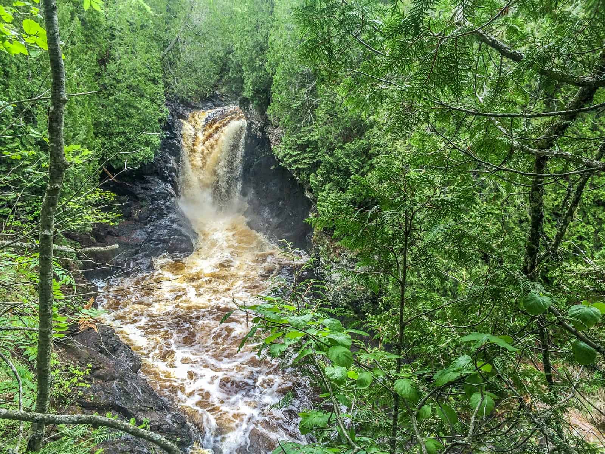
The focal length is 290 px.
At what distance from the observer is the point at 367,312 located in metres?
6.80

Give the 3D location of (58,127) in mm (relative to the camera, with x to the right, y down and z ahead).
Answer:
(-1173, -478, 1409)

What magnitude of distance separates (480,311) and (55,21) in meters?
2.54

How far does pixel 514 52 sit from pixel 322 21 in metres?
1.19

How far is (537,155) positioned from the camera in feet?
5.13

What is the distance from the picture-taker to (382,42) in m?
1.92

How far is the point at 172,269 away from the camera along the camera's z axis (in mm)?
10094

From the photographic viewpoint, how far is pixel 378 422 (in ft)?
6.26

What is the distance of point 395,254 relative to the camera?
5.97 ft

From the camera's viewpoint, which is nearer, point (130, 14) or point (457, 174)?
point (457, 174)

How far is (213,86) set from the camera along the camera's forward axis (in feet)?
61.8

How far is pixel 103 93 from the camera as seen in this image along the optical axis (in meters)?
10.3

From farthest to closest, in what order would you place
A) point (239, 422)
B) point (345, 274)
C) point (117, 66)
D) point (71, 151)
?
1. point (117, 66)
2. point (239, 422)
3. point (71, 151)
4. point (345, 274)

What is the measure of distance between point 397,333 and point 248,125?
1372 centimetres

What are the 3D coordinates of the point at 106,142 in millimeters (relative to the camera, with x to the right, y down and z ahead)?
(-6824, -2942, 10188)

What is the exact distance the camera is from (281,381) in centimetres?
587

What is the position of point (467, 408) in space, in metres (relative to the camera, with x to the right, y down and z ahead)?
(1.26, 1.38, 2.23)

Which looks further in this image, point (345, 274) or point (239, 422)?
point (239, 422)

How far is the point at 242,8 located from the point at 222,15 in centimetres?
363

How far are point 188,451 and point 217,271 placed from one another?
20.2ft

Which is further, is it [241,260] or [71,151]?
[241,260]

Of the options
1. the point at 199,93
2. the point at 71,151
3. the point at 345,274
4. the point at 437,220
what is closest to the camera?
the point at 437,220

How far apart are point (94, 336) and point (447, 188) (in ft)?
21.6
